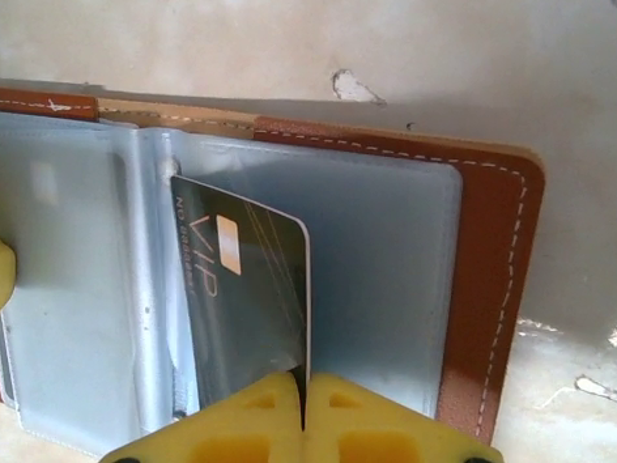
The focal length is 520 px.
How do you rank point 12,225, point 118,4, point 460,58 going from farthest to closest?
1. point 12,225
2. point 118,4
3. point 460,58

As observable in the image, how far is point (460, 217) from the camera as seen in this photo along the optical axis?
0.322ft

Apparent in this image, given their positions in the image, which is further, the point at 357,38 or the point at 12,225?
the point at 12,225

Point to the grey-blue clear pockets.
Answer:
[387, 241]

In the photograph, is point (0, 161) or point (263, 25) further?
point (0, 161)

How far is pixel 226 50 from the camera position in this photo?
0.11 metres

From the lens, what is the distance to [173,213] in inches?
4.72

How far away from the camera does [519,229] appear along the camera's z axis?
0.10 metres

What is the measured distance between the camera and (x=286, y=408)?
0.08m

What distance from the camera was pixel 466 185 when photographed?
96 millimetres

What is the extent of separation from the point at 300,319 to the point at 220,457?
0.099 ft

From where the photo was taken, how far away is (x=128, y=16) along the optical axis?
4.59 inches

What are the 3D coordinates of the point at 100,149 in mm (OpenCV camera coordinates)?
(-49, -19, 120)

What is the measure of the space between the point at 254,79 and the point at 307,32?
0.052 ft

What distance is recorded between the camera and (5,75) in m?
0.13

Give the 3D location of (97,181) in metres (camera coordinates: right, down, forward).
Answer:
(-0.051, -0.012, 0.122)
